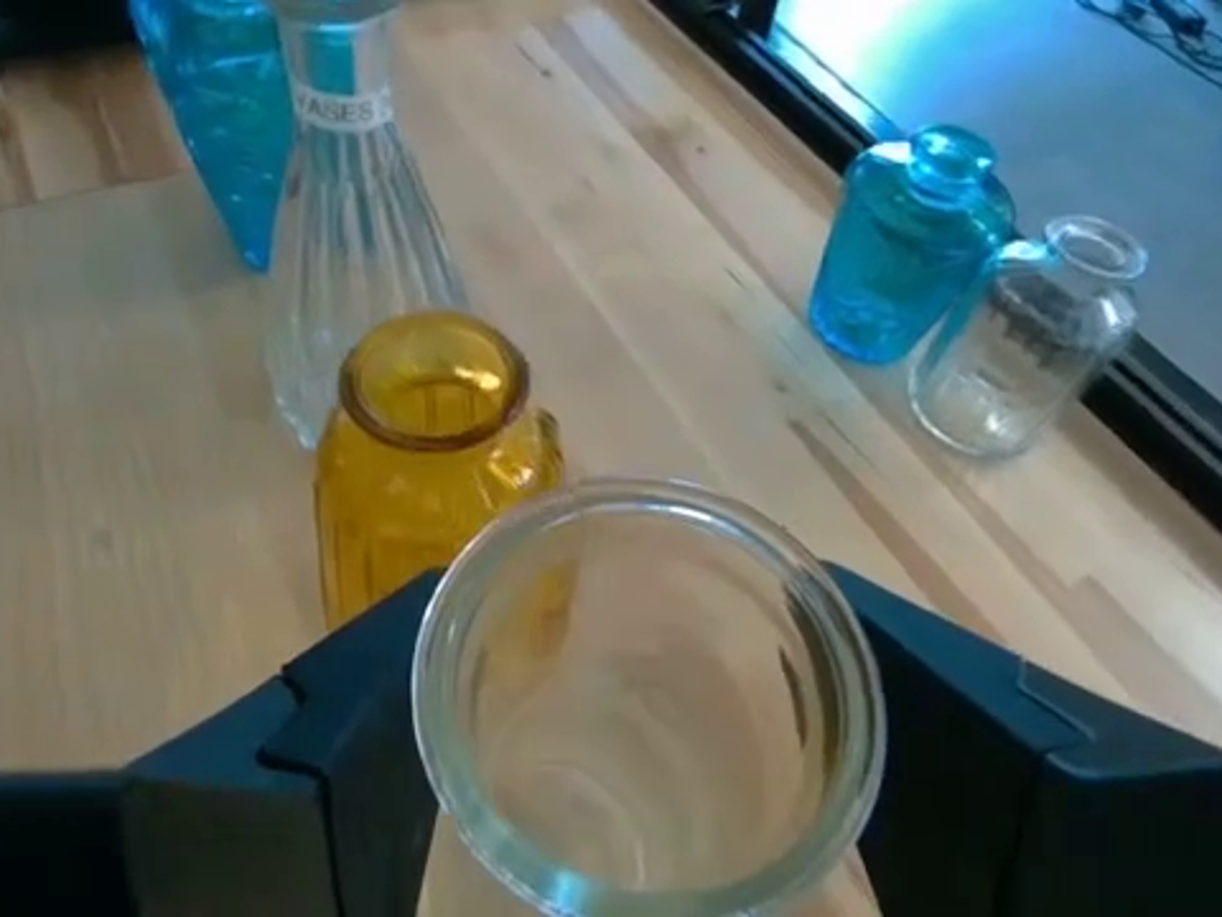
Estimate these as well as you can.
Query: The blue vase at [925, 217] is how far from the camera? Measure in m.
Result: 0.332 meters
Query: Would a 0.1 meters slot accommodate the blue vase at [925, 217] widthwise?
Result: yes
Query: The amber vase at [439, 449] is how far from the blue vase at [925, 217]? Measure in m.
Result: 0.266 meters
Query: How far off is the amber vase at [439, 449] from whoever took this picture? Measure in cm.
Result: 15.2 centimeters
